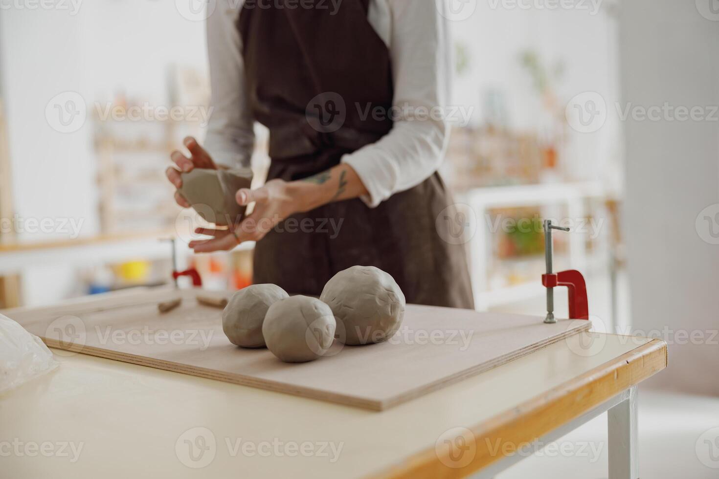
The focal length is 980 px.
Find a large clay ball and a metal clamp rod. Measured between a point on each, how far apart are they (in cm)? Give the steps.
Large clay ball: at (365, 304), depth ≈ 123.9 cm
Metal clamp rod: at (549, 268), depth ≈ 139.0 cm
Gap in the image plane ≈ 26.6 cm
Depth gap = 139.0 - 123.9 = 15.1 cm
Distance = sqrt(gap in the image plane^2 + depth gap^2) = sqrt(26.6^2 + 15.1^2) = 30.6 cm
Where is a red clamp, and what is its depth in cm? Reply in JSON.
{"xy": [573, 291], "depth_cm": 139.0}
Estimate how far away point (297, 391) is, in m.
1.116
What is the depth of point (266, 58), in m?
1.854
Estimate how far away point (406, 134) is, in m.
1.740
